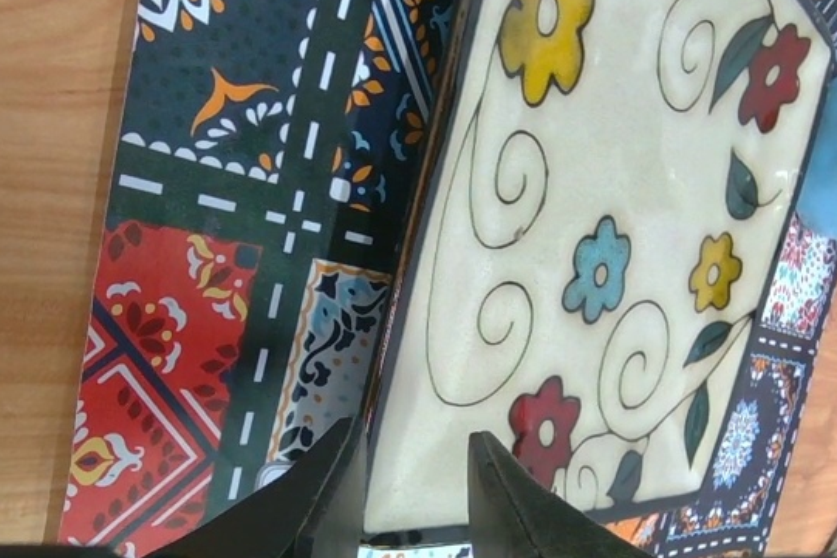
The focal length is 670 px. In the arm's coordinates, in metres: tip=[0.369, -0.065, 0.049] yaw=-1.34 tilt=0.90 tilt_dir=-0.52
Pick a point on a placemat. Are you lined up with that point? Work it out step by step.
Placemat: pixel (282, 62)
Where the gripper would land if it went straight down: (323, 396)
Error right in the image: about -0.011 m
Error up in the image: about 0.081 m
Image right, in the arm's axes = (cos(yaw), sin(yaw)) = (cos(-1.34), sin(-1.34)) = (0.229, -0.973)
Image up, in the arm's axes = (-sin(yaw), cos(yaw)) = (0.973, 0.229)
Move = error right * image right + error up * image up = -0.011 * (0.229, -0.973) + 0.081 * (0.973, 0.229) = (0.076, 0.029) m
Target = tip + move = (0.369, -0.065) + (0.076, 0.029) = (0.445, -0.036) m
Length of the move = sqrt(0.076^2 + 0.029^2) = 0.081 m
Lined up (within 0.02 m)? 0.081 >= 0.02, so no
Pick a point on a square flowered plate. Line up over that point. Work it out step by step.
Square flowered plate: pixel (628, 108)
Where the gripper would land if it went straight down: (323, 396)
Error right in the image: about 0.109 m
Error up in the image: about 0.079 m
Image right, in the arm's axes = (cos(yaw), sin(yaw)) = (cos(-1.34), sin(-1.34)) = (0.229, -0.973)
Image up, in the arm's axes = (-sin(yaw), cos(yaw)) = (0.973, 0.229)
Move = error right * image right + error up * image up = 0.109 * (0.229, -0.973) + 0.079 * (0.973, 0.229) = (0.102, -0.088) m
Target = tip + move = (0.369, -0.065) + (0.102, -0.088) = (0.471, -0.153) m
Length of the move = sqrt(0.102^2 + (-0.088)^2) = 0.135 m
Lined up before the move (within 0.02 m)? 0.135 >= 0.02, so no
